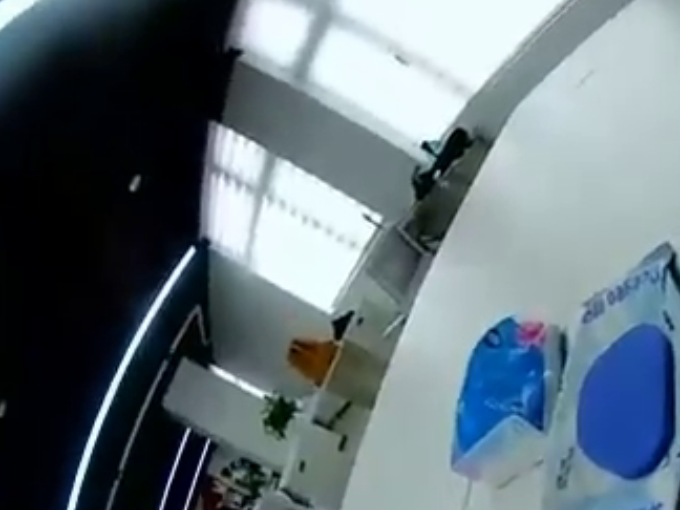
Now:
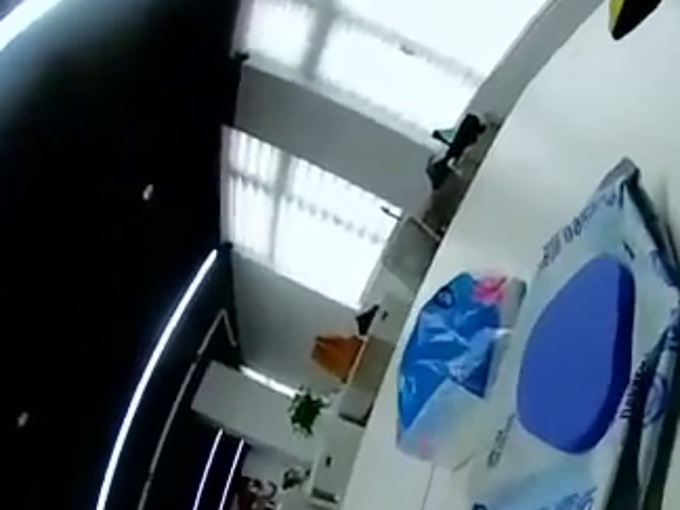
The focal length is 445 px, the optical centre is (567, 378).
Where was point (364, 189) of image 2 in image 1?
[345, 194]
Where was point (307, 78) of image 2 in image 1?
[297, 78]
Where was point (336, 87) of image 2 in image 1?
[325, 89]
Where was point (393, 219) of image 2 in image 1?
[373, 225]
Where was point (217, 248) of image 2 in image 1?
[195, 244]
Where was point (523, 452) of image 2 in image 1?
[587, 477]
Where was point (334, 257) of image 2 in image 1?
[311, 259]
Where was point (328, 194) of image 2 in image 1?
[309, 196]
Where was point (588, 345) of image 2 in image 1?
[640, 398]
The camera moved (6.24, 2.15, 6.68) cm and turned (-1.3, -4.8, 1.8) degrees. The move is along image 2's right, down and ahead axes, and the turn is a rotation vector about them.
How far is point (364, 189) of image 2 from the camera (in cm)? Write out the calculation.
Match in image 1: (345, 194)
Lens distortion: too large to triangulate
Estimated depth ~ 287.4 cm
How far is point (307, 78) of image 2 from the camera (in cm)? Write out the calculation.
Match in image 1: (297, 78)
Lens distortion: too large to triangulate
Estimated depth ~ 204.4 cm
